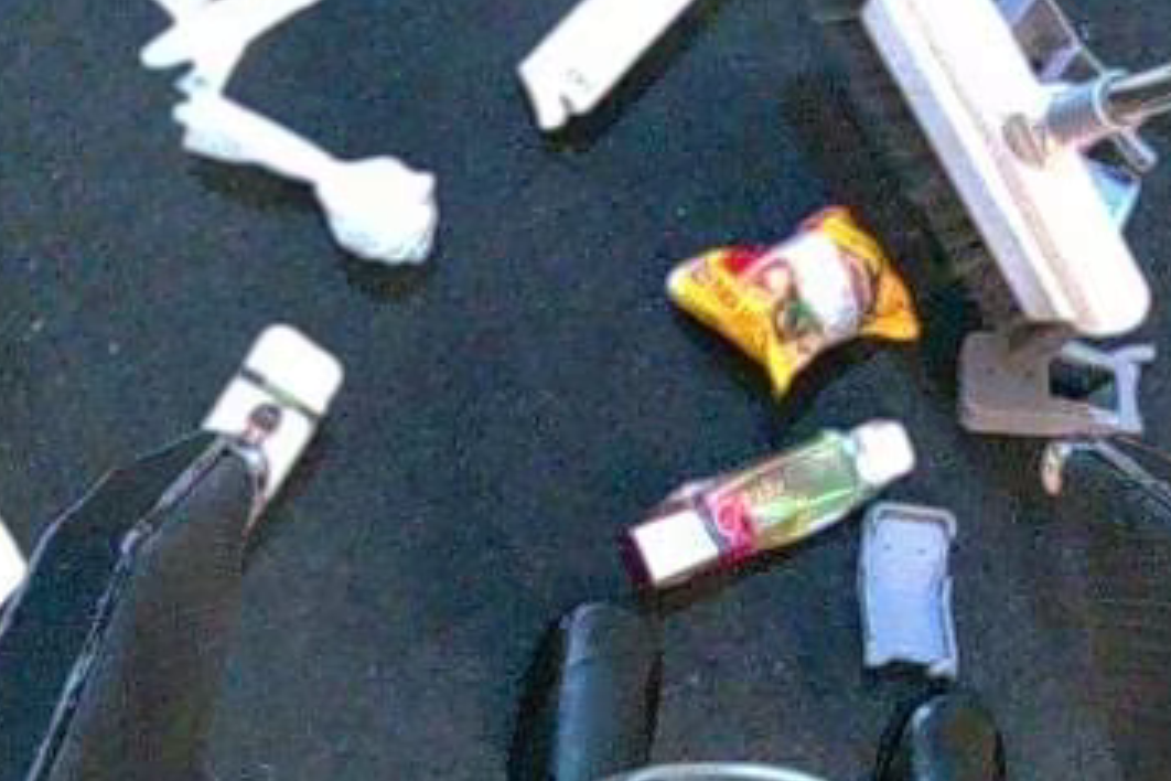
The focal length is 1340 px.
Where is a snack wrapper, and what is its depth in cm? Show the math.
Pixel: (792, 286)
Edge pixels: (714, 337), (891, 262)
Apparent size = sqrt((891 - 714)^2 + (337 - 262)^2) = 192 px
Physical size ≈ 10.1 cm
Depth = focal length * physical size / apparent size = 1340 * 10.1 / 192 = 70.5 cm
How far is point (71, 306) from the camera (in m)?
0.67
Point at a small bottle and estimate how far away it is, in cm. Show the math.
Pixel: (772, 498)
Edge pixels: (758, 464), (790, 548)
Apparent size = sqrt((790 - 758)^2 + (548 - 464)^2) = 90 px
Physical size ≈ 4.6 cm
Depth = focal length * physical size / apparent size = 1340 * 4.6 / 90 = 68.5 cm
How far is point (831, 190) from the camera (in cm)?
73.1
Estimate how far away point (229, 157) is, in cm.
67.4
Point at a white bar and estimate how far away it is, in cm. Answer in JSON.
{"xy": [636, 1], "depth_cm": 69.5}
